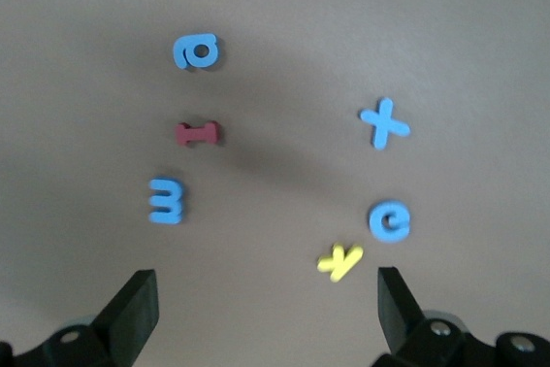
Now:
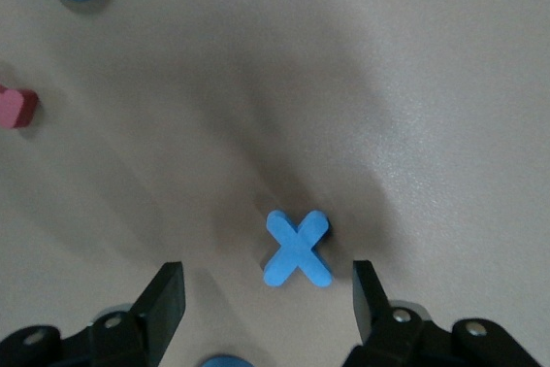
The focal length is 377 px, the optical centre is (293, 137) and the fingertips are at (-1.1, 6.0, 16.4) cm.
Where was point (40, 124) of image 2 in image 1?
[225, 136]
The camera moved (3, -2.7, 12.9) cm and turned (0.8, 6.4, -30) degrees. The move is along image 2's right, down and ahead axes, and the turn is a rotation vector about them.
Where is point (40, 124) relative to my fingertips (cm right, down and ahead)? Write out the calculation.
In image 1: (225, 136)
Lens distortion: small
With the camera's turn undone = (225, 136) rotated by (-0.8, -6.4, 30) degrees = (191, 95)
Shift in x = 191 − 40 = 151 px
Pixels from centre = 191 − 293 = -102 px
Depth = (focal length × move right − pixels from centre × move ahead) / shift = (377 × 3 − (-102) × 12.9) / 151 = (1131 − (-1315.8)) / 151 = 2446.8 / 151 = 16.2 cm
Right of the camera = (x − centre x) × depth / focal length = (40 − 293) × 16.2 / 377 = -10.9 cm
Down from the camera = (y − centre y) × depth / focal length = (124 − 137) × 16.2 / 377 = -0.6 cm
From the fingertips = (right, down, depth) − fingertips = (-10.9, -0.6, 16.2) − (-1.1, 6.0, 16.4) = (-9.8, -6.6, -0.2) cm
Is that point where the fingertips would close? no
